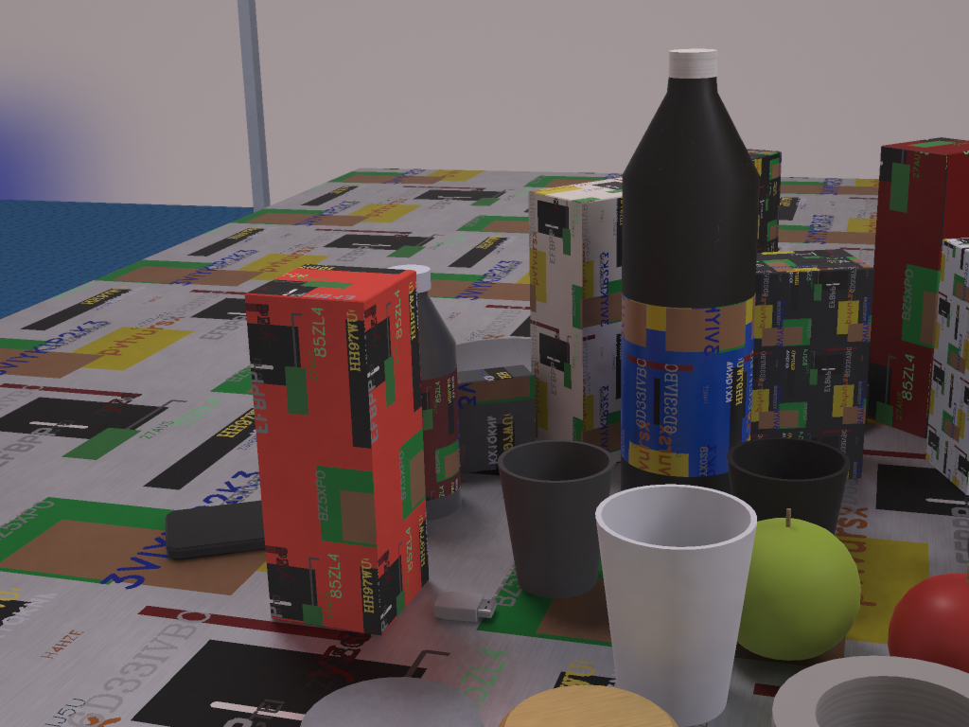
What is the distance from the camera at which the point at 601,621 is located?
0.77 metres

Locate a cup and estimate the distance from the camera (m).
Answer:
(554, 513), 0.774 m

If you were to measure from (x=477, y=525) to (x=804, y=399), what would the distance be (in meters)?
0.25

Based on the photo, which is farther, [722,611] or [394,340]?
[394,340]

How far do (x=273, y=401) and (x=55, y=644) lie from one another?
0.630ft

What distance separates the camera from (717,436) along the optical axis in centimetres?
86.6

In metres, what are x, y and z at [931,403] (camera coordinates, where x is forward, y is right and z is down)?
(0.980, 0.331, 0.030)

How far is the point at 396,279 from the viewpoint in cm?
74.5

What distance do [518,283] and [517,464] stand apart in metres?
0.75

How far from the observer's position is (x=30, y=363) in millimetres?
1299

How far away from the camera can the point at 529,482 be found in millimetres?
770

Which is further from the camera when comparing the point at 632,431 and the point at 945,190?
the point at 945,190

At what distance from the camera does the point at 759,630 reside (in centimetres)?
69.5

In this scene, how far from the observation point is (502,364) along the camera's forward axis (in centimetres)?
119.5

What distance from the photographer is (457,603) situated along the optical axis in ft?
2.55

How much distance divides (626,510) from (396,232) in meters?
1.22

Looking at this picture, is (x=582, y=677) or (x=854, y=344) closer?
(x=582, y=677)

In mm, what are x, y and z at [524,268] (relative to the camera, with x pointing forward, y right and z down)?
(1632, 50, -117)
